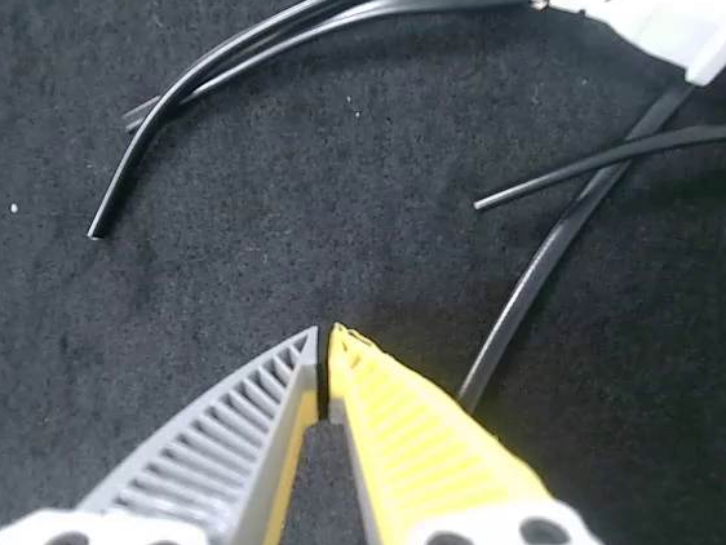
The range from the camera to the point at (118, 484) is 0.084 metres.
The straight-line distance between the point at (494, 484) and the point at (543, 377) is 0.049 metres.
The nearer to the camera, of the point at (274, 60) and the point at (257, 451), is the point at (257, 451).
